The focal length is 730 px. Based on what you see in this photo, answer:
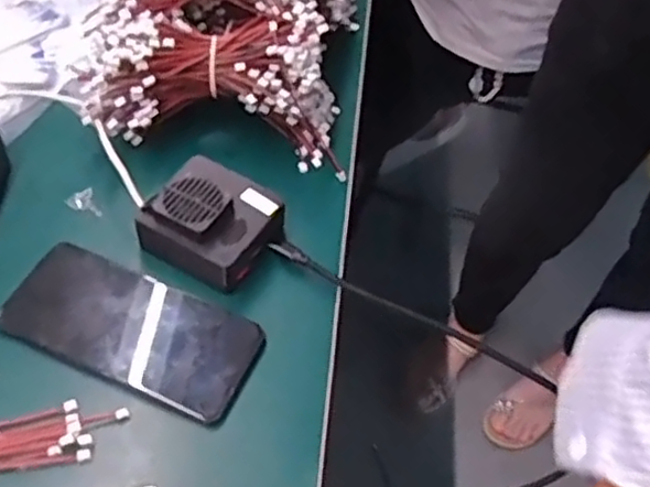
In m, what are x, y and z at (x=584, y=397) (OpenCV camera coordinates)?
(0.129, 0.076, 0.363)

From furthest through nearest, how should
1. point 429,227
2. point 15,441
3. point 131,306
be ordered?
point 429,227
point 131,306
point 15,441

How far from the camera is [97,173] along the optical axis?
0.529 meters

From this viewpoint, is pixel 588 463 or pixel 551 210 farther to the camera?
pixel 551 210

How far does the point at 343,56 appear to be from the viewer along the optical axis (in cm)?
63.4

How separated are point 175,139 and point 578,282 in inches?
35.23

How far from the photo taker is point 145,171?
0.561 metres

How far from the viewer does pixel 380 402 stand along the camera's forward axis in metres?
1.151

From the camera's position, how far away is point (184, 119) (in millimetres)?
552

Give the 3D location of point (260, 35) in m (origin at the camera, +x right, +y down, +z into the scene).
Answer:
(-0.048, -0.153, 0.532)

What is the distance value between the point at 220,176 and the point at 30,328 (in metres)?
0.154

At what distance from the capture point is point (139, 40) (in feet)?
1.672

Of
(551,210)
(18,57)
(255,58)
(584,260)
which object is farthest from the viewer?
(584,260)

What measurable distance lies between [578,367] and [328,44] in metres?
0.368

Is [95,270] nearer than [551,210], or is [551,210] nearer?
[95,270]

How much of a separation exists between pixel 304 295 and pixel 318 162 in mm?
121

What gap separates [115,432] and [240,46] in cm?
27.6

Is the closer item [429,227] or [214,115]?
[214,115]

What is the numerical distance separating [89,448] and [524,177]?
646 millimetres

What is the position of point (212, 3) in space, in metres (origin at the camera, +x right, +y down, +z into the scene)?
(-0.092, -0.194, 0.583)

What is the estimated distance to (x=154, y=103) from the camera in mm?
519

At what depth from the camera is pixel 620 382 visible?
0.341 meters

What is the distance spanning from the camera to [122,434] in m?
0.420
